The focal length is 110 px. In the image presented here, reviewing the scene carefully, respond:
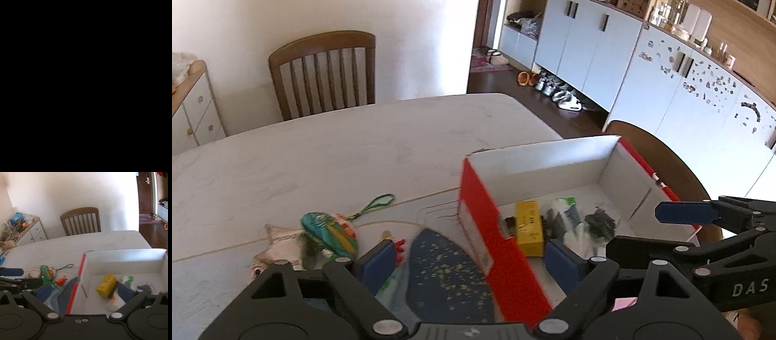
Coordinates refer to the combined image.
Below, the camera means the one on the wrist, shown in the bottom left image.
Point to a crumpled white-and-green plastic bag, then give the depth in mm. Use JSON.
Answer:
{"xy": [127, 281], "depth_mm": 292}

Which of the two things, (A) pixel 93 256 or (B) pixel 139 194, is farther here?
(B) pixel 139 194

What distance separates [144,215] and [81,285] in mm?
2991

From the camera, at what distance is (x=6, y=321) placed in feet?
0.133

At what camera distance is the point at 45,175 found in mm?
930

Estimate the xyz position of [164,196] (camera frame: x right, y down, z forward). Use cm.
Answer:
(211.1, -159.7, 192.9)

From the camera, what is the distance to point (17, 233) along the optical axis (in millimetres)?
1037

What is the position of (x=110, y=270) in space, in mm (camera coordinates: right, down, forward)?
(93, 51, 373)

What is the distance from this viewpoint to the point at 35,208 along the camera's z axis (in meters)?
1.208

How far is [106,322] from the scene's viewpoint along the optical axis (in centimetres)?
5.0

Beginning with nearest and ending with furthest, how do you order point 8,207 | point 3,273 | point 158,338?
point 158,338 → point 3,273 → point 8,207

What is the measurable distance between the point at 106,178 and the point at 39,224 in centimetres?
99.2

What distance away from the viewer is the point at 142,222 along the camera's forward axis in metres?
2.206

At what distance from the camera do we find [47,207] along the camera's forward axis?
47.31 inches

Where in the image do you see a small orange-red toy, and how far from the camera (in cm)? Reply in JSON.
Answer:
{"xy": [60, 281], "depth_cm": 40.0}

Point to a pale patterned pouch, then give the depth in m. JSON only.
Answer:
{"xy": [34, 274], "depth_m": 0.432}

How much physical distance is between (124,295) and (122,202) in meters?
1.282

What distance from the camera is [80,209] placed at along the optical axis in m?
1.140

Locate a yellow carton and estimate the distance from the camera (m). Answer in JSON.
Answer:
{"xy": [106, 285], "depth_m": 0.300}

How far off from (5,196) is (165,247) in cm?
253.7

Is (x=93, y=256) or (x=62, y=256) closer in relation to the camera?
(x=93, y=256)
